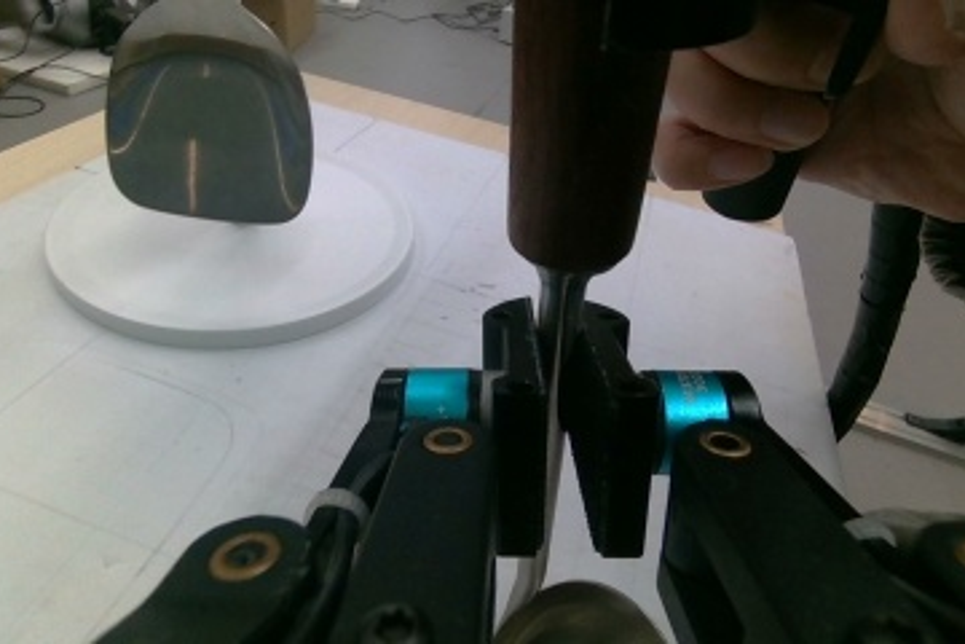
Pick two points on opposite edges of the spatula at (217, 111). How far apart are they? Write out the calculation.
True span ≈ 8.5 cm
Endpoints: (105, 111), (309, 111)
Span in the image = 309 - 105 = 204 px
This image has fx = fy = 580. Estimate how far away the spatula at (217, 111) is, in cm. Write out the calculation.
Distance from the camera = focal length × true span / span in the image = 580 × 8.5 / 204 = 24.2 cm
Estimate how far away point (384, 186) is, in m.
0.415
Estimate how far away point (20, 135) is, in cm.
158.9
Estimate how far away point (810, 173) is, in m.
0.179
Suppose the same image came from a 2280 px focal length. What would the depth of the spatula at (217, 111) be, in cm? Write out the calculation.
Distance from the camera = focal length × true span / span in the image = 2280 × 8.5 / 204 = 95.0 cm
